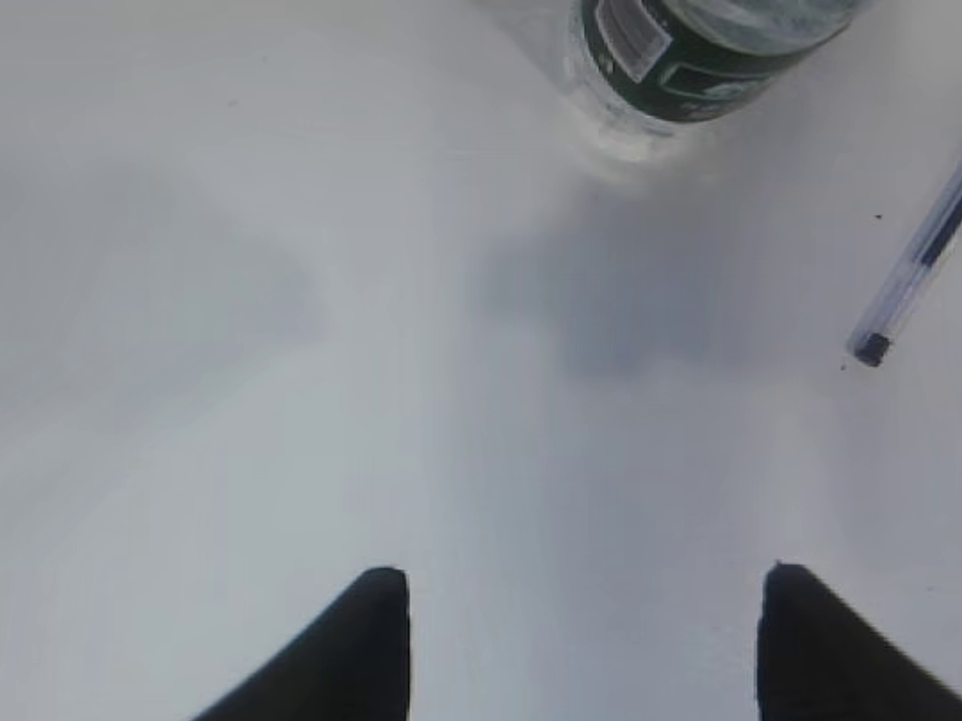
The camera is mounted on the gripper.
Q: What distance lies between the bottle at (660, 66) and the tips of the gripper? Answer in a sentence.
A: Right now, the bottle at (660, 66) is 0.147 m from the gripper tips.
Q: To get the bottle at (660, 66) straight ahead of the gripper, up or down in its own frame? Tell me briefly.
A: Move the gripper up.
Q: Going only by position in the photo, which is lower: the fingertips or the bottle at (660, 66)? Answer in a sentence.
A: The fingertips are lower in the photo.
